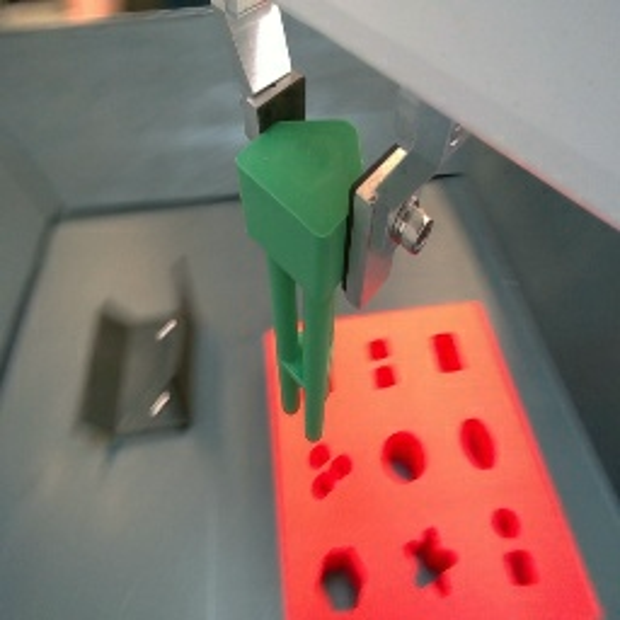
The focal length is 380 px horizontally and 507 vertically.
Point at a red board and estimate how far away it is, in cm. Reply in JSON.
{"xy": [427, 490], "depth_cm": 31.9}
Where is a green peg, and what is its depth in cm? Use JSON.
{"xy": [296, 180], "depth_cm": 13.0}
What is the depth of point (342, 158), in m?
0.135
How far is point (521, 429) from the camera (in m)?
0.344
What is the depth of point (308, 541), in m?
0.301
